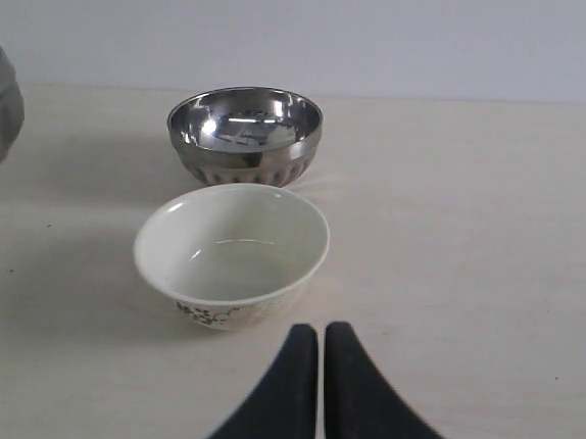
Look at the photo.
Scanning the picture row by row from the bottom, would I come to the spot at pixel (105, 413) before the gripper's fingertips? Yes.
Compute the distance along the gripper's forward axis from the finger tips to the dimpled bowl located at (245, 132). In the pointing direction, the distance still to close between the jaws and the dimpled bowl located at (245, 132) is 0.391 m.
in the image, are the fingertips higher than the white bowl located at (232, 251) No.
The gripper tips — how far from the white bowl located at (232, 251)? The white bowl located at (232, 251) sits 0.282 m from the gripper's fingertips.
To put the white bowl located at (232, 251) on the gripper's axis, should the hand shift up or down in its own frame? In the end effector's frame, pointing straight at the white bowl located at (232, 251) requires the gripper to move down.
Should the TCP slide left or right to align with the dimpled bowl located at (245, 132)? For alignment with the dimpled bowl located at (245, 132), the direction of travel is left.
